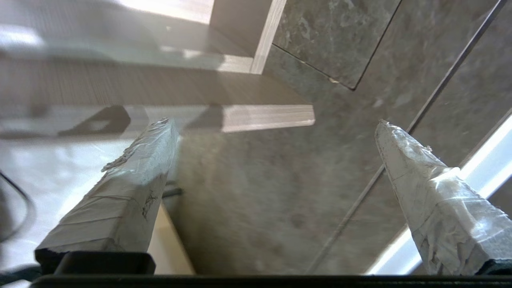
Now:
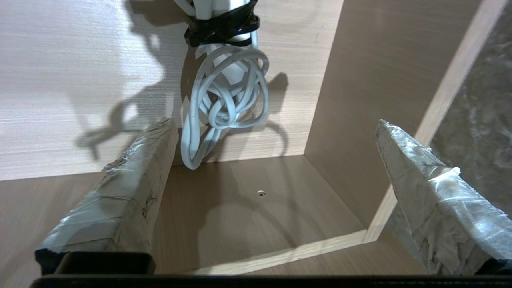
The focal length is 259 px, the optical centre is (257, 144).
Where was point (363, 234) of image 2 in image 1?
[250, 63]
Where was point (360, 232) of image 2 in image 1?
[247, 59]
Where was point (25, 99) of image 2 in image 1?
out of view
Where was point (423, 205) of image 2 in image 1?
on the gripper
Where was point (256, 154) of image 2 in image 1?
[166, 10]
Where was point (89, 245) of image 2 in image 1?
on the gripper
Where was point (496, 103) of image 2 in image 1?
out of view
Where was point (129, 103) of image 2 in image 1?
out of view
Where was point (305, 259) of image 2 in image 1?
[205, 70]
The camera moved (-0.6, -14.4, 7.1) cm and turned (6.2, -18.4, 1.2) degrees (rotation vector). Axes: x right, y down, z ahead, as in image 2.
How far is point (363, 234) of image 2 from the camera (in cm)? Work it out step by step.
In image 1: (250, 63)
Lens distortion: small
Corrected for the turn = (250, 63) rotated by (-6.2, 18.4, -1.2) degrees = (333, 90)
Shift in y = 90 − 234 = -144 px
Pixels from centre = 90 − 144 = -54 px
Depth = (focal length × move down − pixels from centre × move ahead) ÷ shift = (259 × (-14.4) − (-54) × 7.1) ÷ (-144) = (-3729.6 − (-383.4)) ÷ (-144) = -3346.2 ÷ (-144) = 23.2 cm
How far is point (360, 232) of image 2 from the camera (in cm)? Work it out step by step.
In image 1: (247, 59)
Lens distortion: small
Corrected for the turn = (247, 59) rotated by (-6.2, 18.4, -1.2) degrees = (330, 86)
Shift in y = 86 − 232 = -146 px
Pixels from centre = 86 − 144 = -58 px
Depth = (focal length × move down − pixels from centre × move ahead) ÷ shift = (259 × (-14.4) − (-58) × 7.1) ÷ (-146) = (-3729.6 − (-411.8)) ÷ (-146) = -3317.8 ÷ (-146) = 22.7 cm
